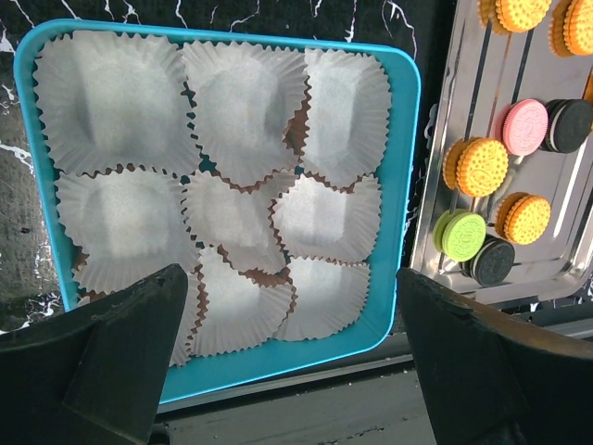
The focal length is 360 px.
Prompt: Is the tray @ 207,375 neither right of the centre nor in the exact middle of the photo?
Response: yes

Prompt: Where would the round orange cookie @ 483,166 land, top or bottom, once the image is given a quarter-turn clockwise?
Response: bottom

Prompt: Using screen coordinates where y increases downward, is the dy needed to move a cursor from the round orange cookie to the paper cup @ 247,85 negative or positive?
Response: negative

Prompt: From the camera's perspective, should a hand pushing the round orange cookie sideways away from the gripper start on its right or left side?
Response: left

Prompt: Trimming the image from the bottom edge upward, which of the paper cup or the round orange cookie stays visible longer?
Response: the paper cup

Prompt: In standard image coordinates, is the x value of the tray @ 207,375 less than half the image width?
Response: yes

